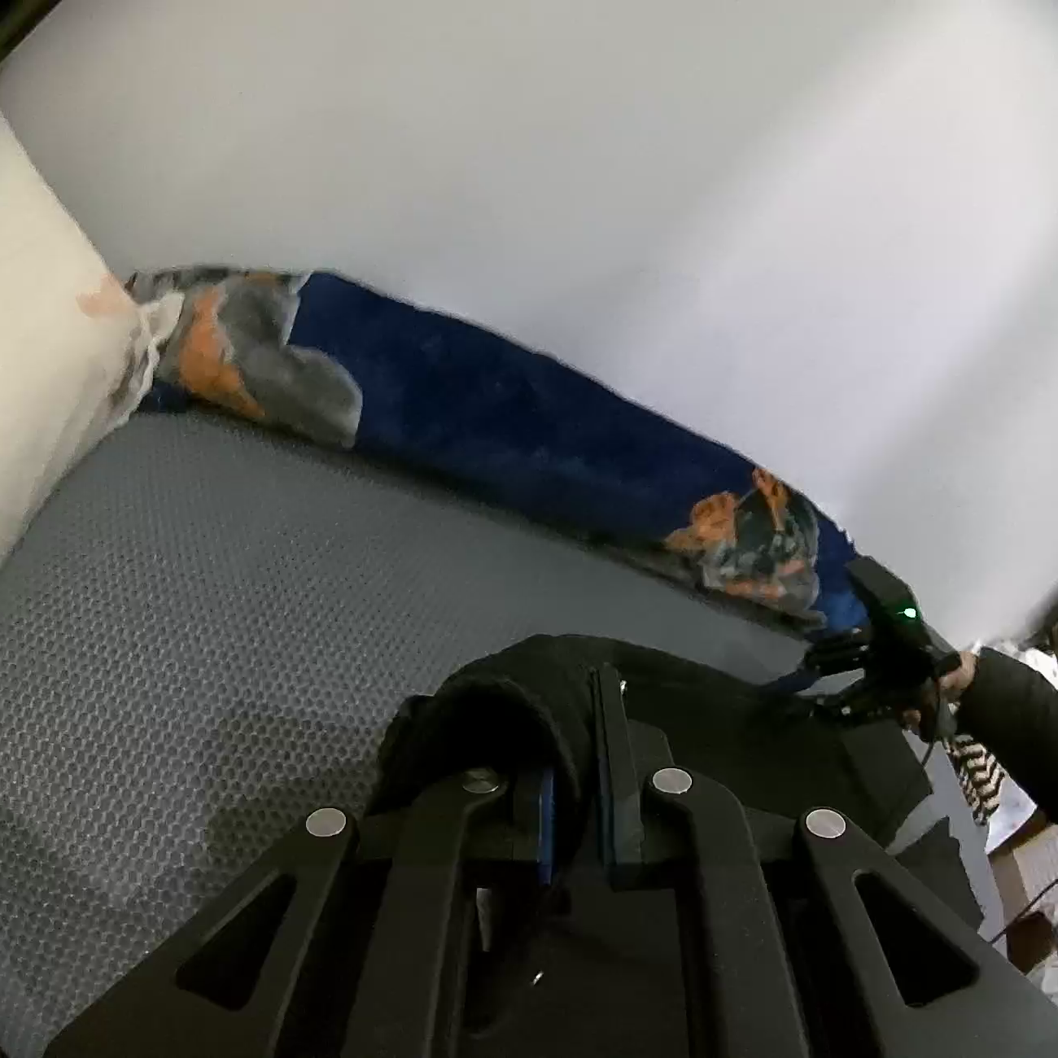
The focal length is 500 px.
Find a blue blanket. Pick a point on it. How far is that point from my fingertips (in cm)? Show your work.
Where the fingertips would meet: at (571, 680), depth ≈ 13.1 cm
Blue blanket: at (505, 408), depth ≈ 30.8 cm
Forward = object depth − fingertip depth = 30.8 − 13.1 = 17.7 cm
Right of the fingertips ≈ -4.2 cm
Down from the fingertips ≈ -12.4 cm
Straight-line distance = √(forward² + right² + down²) = √(17.7² + (-4.2)² + (-12.4)²) = 22.0 cm
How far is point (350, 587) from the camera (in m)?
0.250
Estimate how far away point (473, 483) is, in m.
0.338
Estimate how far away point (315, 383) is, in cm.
25.5
